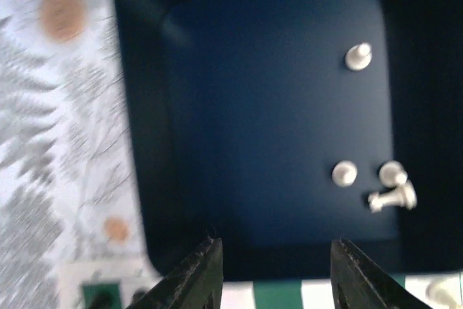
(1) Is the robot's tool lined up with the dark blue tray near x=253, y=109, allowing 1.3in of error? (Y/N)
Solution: Y
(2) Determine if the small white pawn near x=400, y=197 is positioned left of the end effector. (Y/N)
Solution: N
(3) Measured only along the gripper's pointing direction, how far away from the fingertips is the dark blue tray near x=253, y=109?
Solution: The along-axis distance from the fingertips to the dark blue tray near x=253, y=109 works out to 12.3cm.
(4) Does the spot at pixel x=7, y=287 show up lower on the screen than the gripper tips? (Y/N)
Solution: Y.
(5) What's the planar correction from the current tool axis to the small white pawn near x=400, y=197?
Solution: The sideways and vertical offset from the gripper's axis to the small white pawn near x=400, y=197 is 8.3cm to the right and 3.2cm down.
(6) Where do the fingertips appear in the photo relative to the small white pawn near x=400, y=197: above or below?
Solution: The fingertips appear below the small white pawn near x=400, y=197 in the photo.
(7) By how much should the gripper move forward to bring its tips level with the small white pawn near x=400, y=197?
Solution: In the pointing direction, the distance still to close between the jaws and the small white pawn near x=400, y=197 is 8.2cm.
